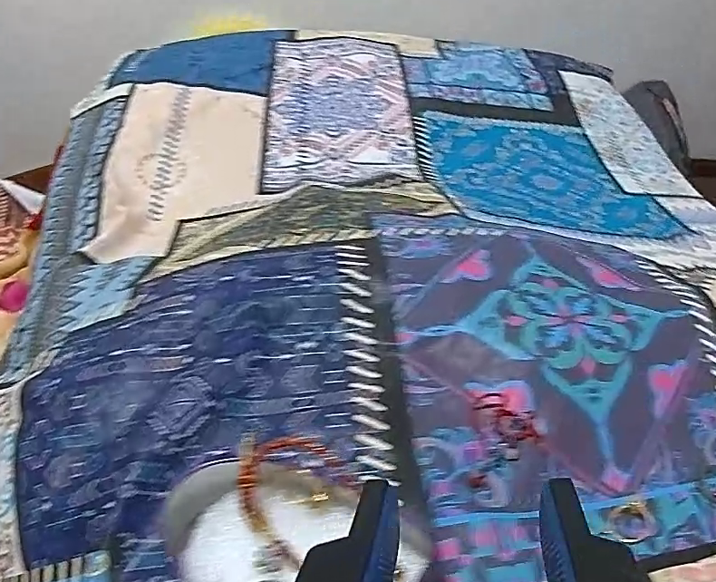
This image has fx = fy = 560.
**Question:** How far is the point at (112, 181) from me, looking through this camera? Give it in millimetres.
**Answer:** 505

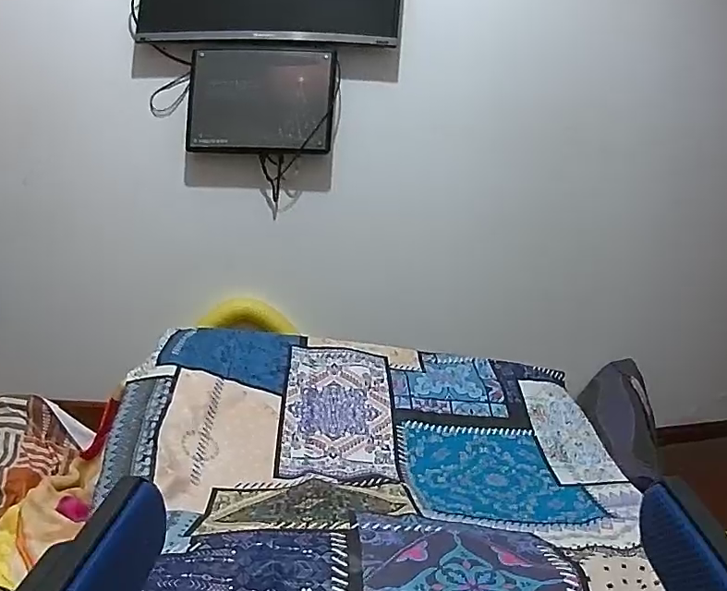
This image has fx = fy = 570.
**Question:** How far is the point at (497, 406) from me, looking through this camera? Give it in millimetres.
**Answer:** 904

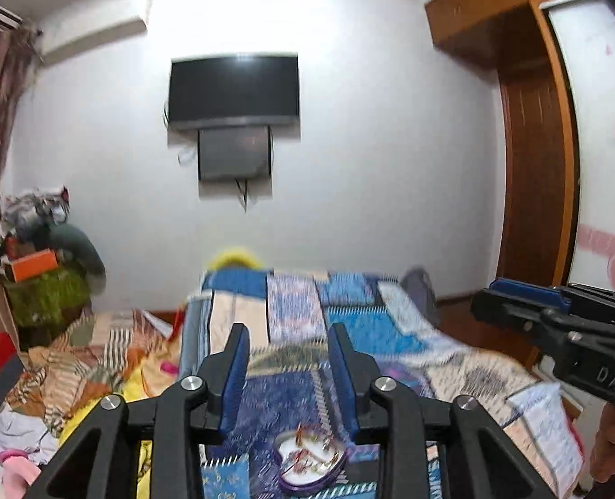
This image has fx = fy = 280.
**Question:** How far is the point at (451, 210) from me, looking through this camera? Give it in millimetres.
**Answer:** 1846

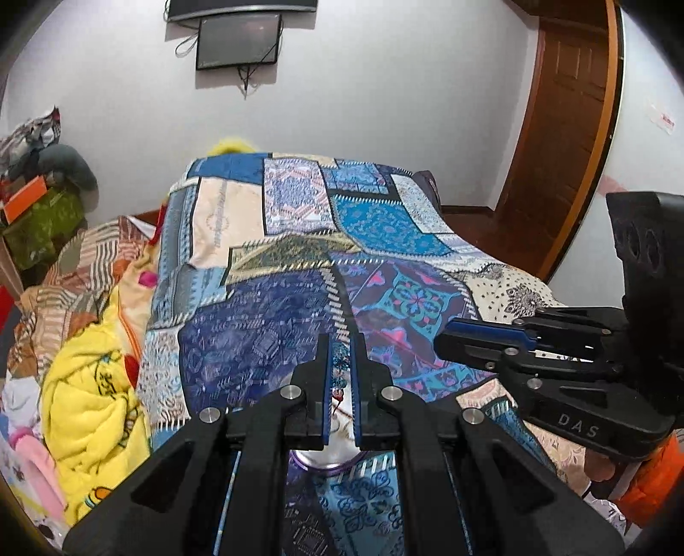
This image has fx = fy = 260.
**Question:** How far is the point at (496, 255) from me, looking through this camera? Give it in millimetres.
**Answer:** 1686

